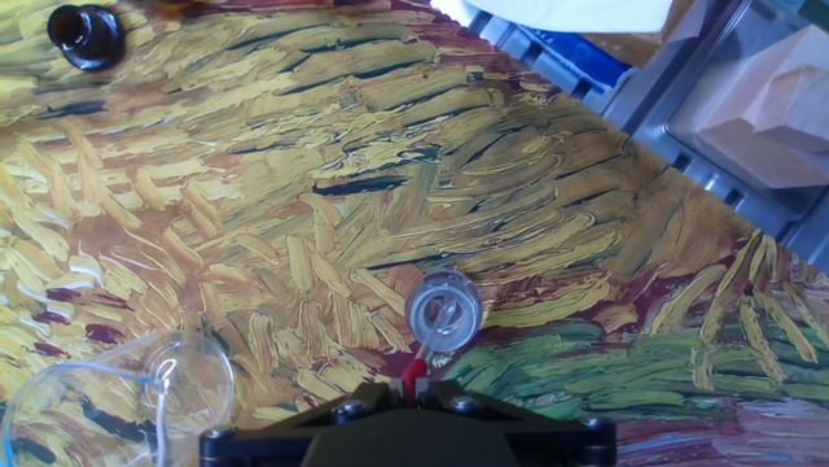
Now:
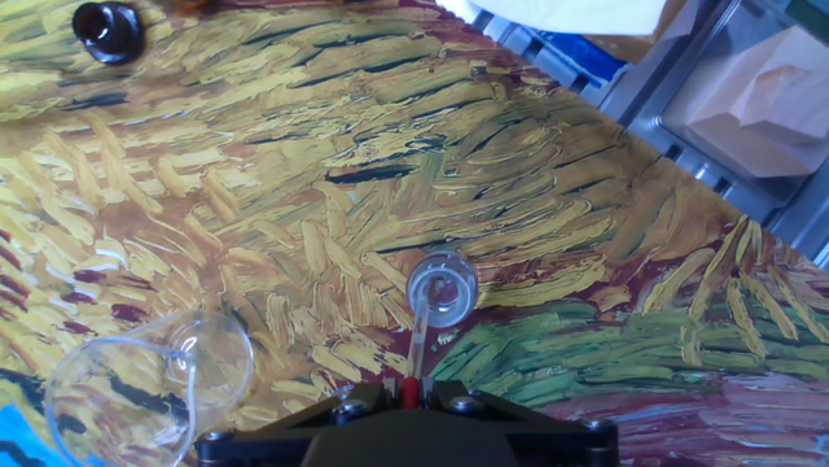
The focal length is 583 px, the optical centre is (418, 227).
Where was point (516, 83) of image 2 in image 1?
[514, 89]
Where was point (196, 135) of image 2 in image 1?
[176, 145]
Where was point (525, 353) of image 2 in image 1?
[526, 378]
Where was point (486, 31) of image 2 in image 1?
[483, 35]
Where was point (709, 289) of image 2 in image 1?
[721, 309]
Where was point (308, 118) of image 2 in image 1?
[295, 127]
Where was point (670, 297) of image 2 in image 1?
[679, 317]
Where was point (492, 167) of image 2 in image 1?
[490, 178]
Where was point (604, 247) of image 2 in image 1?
[608, 263]
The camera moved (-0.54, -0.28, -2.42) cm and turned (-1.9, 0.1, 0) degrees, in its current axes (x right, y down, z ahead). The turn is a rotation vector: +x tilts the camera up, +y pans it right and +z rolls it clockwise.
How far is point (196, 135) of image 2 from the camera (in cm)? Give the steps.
Same point in image 1: (176, 145)
Lens distortion: small
With the camera's turn undone = (176, 145) rotated by (1.9, -0.1, 0) degrees = (174, 125)
Parallax in x = 174 − 196 = -22 px
Pixels from centre = 174 − 418 = -244 px
Depth = (focal length × move right − pixels from centre × move ahead) ÷ parallax = (583 × (-0.54) − (-244) × (-2.42)) ÷ (-22) = (-314.82 − 590.48) ÷ (-22) = -905.3 ÷ (-22) = 41.1 cm
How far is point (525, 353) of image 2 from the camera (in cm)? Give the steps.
Same point in image 1: (526, 378)
Lens distortion: small
With the camera's turn undone = (526, 378) rotated by (1.9, -0.1, 0) degrees = (524, 357)
Parallax in y = 357 − 353 = 4 px, too small to triangulate
Depth by eye ≈ 41.3 cm
